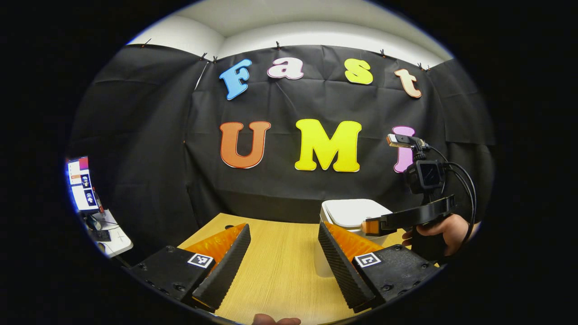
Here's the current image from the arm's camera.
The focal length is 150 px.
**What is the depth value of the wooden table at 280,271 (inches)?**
13.8 in

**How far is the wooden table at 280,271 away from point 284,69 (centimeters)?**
103.1 cm

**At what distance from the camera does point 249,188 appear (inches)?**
28.9 in

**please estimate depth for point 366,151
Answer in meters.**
0.647 m

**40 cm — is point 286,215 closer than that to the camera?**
No

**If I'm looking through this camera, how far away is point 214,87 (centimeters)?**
66.4 cm

